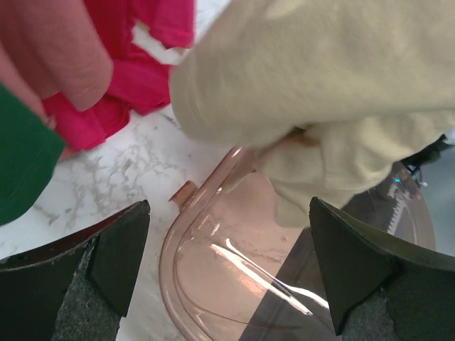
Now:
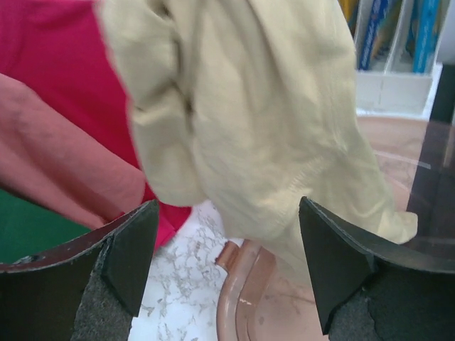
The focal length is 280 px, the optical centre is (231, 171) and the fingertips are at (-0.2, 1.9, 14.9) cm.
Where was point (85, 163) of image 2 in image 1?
[54, 23]
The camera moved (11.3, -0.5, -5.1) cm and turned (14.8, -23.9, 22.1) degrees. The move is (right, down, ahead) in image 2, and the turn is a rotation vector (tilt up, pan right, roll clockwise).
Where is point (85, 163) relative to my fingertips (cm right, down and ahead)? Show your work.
In image 1: (54, 23)
Lens distortion: small
With the camera's turn undone = (54, 23) rotated by (-14.8, 23.9, -22.1) degrees = (174, 160)
Parallax in x = 174 - 85 = 89 px
Pixels from centre = 174 - 231 = -57 px
Depth = (focal length * move right - pixels from centre * move ahead) / parallax = (280 * 11.3 - (-57) * (-5.1)) / 89 = (3164 - 290.7) / 89 = 2873.3 / 89 = 32.3 cm
Right of the camera ~ -17.1 cm
Down from the camera ~ -0.9 cm
From the fingertips = (right, down, depth) - fingertips = (-17.1, -0.9, 32.3) - (-0.2, 1.9, 14.9) = (-16.9, -2.8, 17.4) cm
Between the fingers? no
